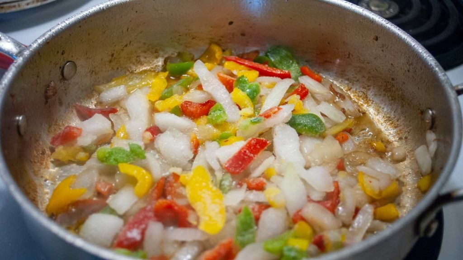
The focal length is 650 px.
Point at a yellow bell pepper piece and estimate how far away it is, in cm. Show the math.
Position in the image: (205, 200)
Endpoints: (193, 169), (218, 232)
Apparent size = √((218 - 193)² + (232 - 169)²) = 68 px
Real size ≈ 3.6 cm
Distance from the camera = focal length · real size / apparent size = 650 · 3.6 / 68 = 34.4 cm
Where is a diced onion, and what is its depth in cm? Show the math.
Position in the image: (216, 91)
Endpoints: (195, 62), (237, 120)
Apparent size = √((237 - 195)² + (120 - 62)²) = 72 px
Real size ≈ 4.6 cm
Distance from the camera = focal length · real size / apparent size = 650 · 4.6 / 72 = 41.5 cm
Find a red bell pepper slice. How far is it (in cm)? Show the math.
Position in the image: (260, 67)
Endpoints: (224, 56), (290, 77)
Apparent size = √((290 - 224)² + (77 - 56)²) = 69 px
Real size ≈ 4.6 cm
Distance from the camera = focal length · real size / apparent size = 650 · 4.6 / 69 = 43.3 cm
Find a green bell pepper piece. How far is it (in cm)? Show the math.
Position in the image: (307, 124)
Endpoints: (289, 120), (325, 128)
Apparent size = √((325 - 289)² + (128 - 120)²) = 37 px
Real size ≈ 2.2 cm
Distance from the camera = focal length · real size / apparent size = 650 · 2.2 / 37 = 38.6 cm
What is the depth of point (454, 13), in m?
0.47
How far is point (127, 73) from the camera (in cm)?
44.3
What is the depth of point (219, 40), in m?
0.45
